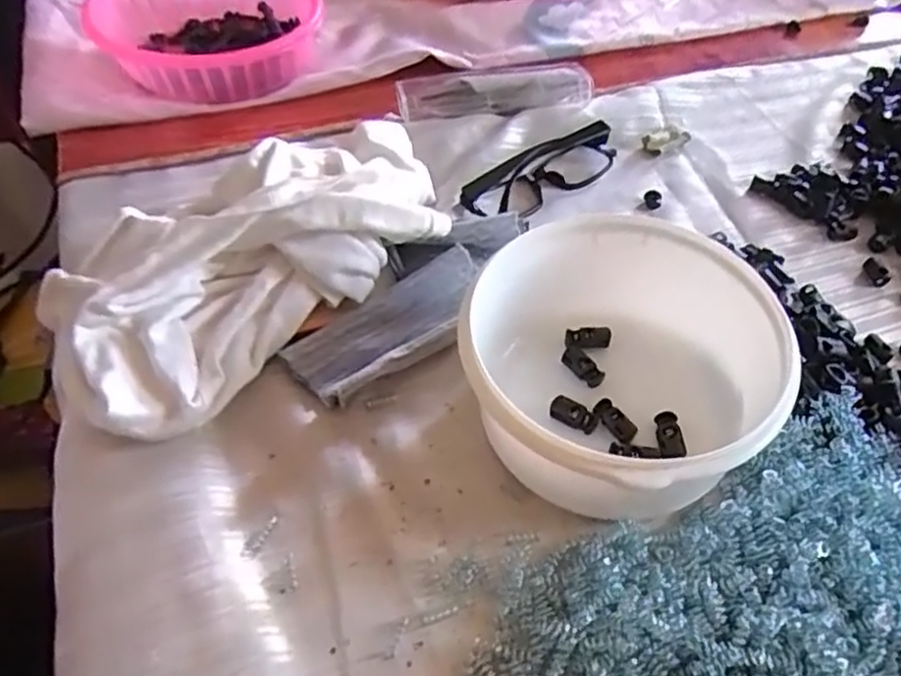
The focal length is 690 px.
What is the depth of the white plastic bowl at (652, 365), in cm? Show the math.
Edge pixels: (460, 359), (800, 359)
Actual size ~ 17.7 cm
Size in pixels = 800 - 460 = 340 px
Distance from the camera = focal length * actual size / size in pixels = 690 * 17.7 / 340 = 35.9 cm
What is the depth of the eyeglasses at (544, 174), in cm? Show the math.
Edge pixels: (461, 209), (611, 131)
Actual size ~ 12.2 cm
Size in pixels = sqrt((611 - 461)**2 + (209 - 131)**2) = 169 px
Distance from the camera = focal length * actual size / size in pixels = 690 * 12.2 / 169 = 49.8 cm
